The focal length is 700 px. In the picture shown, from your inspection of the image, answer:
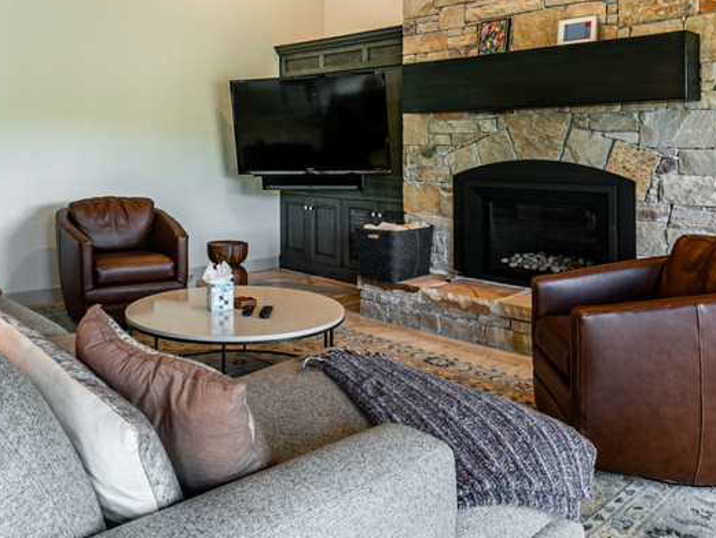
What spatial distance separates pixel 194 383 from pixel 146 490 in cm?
20

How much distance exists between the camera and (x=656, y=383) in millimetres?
2477

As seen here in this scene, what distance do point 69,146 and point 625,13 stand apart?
3877 mm

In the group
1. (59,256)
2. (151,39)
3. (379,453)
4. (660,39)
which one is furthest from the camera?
(151,39)

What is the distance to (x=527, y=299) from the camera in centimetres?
427

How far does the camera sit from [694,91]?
3.78 m

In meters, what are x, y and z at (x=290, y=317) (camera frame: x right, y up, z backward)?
(-0.31, -0.21, -3.14)

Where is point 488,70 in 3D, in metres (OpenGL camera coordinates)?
(0.79, 1.24, -4.38)

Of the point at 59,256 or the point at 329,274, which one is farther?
the point at 329,274

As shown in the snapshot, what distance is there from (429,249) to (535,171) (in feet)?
3.03

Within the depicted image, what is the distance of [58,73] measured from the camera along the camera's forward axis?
4.92m

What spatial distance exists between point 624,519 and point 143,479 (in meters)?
1.82

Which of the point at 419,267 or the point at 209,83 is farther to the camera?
the point at 209,83

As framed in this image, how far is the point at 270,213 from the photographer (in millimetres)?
6587

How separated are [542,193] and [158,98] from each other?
3.12 m

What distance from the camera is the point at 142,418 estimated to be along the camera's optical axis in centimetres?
111

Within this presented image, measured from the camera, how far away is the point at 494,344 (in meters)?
4.27

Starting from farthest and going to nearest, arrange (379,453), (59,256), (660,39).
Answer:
(59,256) → (660,39) → (379,453)

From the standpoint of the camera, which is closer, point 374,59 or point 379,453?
point 379,453

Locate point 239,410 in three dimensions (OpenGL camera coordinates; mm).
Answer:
(-209, -244, -1213)

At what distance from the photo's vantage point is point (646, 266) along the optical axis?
3.22m

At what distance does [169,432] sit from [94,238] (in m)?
3.91

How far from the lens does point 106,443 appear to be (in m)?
1.06
